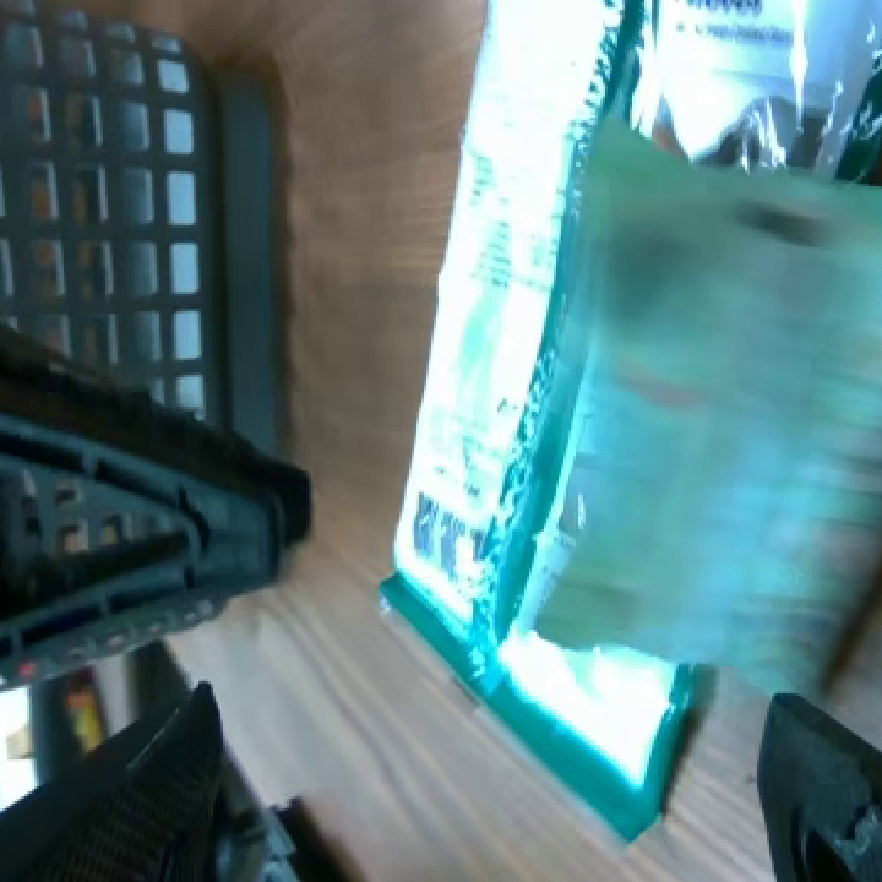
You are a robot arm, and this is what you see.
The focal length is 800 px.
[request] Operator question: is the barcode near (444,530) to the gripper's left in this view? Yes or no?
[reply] yes
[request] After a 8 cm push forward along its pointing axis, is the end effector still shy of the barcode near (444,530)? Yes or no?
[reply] yes
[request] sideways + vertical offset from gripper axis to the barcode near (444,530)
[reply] 1.7 cm left, then 7.5 cm down
